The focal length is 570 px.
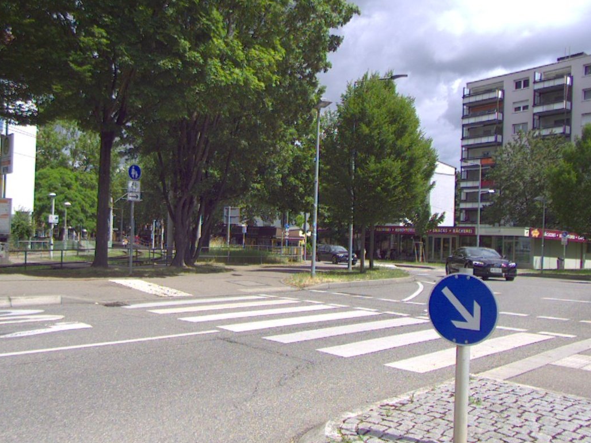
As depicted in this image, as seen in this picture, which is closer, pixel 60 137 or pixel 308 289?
pixel 308 289

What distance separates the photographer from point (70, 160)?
5716cm

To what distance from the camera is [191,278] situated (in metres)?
14.8

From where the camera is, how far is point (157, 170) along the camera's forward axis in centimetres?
2447

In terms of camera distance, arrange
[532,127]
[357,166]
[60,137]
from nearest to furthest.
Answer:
[357,166]
[60,137]
[532,127]

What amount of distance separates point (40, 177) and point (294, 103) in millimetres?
38302

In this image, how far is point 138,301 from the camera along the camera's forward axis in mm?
10869

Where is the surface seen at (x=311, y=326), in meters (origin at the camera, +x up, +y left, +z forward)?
(-1.54, -0.22, 8.80)

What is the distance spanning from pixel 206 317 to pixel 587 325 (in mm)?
6129

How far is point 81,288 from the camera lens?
11448 mm

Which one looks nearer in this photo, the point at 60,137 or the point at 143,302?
the point at 143,302

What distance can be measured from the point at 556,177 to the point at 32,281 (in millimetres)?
35462

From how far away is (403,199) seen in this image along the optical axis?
22.5 m

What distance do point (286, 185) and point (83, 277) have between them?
20.0m

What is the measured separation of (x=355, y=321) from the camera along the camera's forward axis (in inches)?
375

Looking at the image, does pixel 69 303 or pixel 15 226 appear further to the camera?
pixel 15 226

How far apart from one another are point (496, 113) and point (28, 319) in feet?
260

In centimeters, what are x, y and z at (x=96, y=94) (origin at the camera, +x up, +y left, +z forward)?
(356, 578, 1579)

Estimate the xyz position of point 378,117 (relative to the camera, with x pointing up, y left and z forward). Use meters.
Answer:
(3.59, -2.89, 21.14)

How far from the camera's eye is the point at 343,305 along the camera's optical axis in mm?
11698

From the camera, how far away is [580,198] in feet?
126

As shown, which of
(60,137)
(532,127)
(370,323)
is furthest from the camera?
(532,127)

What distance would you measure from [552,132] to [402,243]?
21785 millimetres
